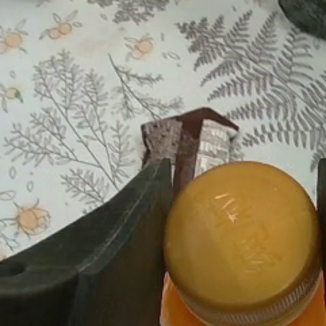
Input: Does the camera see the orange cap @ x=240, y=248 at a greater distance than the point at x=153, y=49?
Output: nope
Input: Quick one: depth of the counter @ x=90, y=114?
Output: around 14.0in
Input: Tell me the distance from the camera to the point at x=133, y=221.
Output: around 4.1in
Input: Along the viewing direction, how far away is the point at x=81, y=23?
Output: around 15.1in
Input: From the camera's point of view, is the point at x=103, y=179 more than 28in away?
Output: nope
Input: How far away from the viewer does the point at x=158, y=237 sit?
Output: around 5.0in
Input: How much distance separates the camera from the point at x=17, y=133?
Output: around 14.2in
